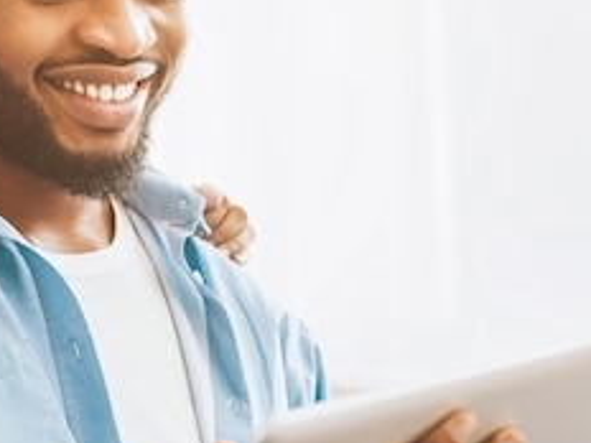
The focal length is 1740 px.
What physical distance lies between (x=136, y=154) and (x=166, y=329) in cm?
14

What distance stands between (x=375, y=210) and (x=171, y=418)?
191 cm

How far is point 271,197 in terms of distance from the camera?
3.18 meters

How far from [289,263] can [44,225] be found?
1.85 meters

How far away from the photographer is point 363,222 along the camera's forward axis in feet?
10.3

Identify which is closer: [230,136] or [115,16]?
[115,16]

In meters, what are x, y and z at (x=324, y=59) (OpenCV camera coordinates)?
(0.05, -0.29, 3.18)

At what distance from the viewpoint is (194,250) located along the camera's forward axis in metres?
1.43

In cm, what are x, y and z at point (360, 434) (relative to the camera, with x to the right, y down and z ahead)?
(3, 10, 85)

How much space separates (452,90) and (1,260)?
1968mm

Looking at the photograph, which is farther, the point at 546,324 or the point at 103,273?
the point at 546,324

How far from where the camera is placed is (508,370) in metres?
0.90

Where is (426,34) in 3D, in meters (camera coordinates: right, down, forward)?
(0.23, -0.33, 3.13)

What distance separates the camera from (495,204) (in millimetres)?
3076

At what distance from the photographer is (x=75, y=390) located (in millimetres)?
1178

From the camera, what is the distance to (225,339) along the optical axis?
1.33 metres

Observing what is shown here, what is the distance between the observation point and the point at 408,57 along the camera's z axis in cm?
314

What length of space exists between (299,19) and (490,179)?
46cm

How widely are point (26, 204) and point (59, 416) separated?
23cm

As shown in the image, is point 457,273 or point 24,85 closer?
point 24,85

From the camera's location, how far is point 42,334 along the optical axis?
120cm
